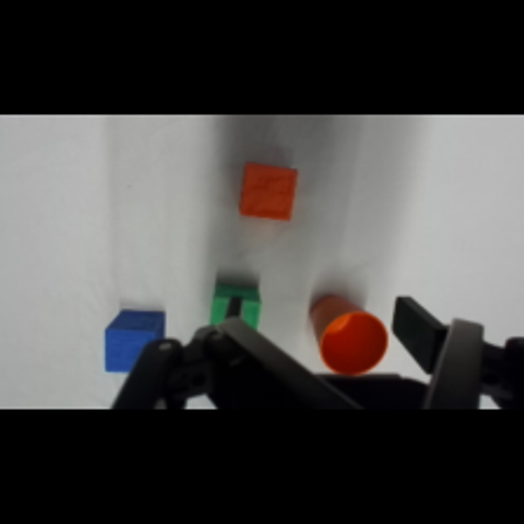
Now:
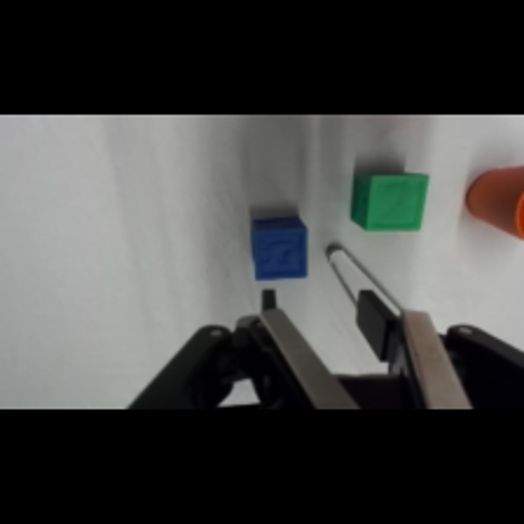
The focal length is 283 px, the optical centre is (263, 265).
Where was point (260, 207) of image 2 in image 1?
[129, 299]
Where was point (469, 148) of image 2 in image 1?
[312, 275]
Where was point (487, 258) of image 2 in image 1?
hidden
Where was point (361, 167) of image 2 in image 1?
[221, 278]
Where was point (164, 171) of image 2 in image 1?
[40, 259]
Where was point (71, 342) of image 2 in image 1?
out of view
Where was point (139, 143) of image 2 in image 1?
[17, 232]
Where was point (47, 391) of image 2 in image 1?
out of view
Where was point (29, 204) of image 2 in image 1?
out of view
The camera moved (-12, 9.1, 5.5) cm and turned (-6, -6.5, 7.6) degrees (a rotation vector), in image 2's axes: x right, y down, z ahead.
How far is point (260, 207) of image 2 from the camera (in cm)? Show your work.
In image 1: (129, 299)
Lens distortion: small
Without the rotation = (129, 299) rotated by (6, 6.5, -7.6) degrees = (171, 283)
Disparity in x = 171 − 260 = -89 px
Pixels from centre = 171 − 263 = -92 px
Depth = (focal length × move right − pixels from centre × move ahead) / disparity = (283 × (-12) − (-92) × 5.5) / (-89) = (-3396 − (-506)) / (-89) = -2890 / (-89) = 32.5 cm
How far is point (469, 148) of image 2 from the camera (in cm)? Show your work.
In image 1: (312, 275)
Lens distortion: small
Without the rotation = (312, 275) rotated by (6, 6.5, -7.6) degrees = (345, 236)
Disparity in x = 345 − 469 = -124 px
Pixels from centre = 345 − 263 = 82 px
Depth = (focal length × move right − pixels from centre × move ahead) / disparity = (283 × (-12) − 82 × 5.5) / (-124) = (-3396 − 451) / (-124) = -3847 / (-124) = 31.0 cm
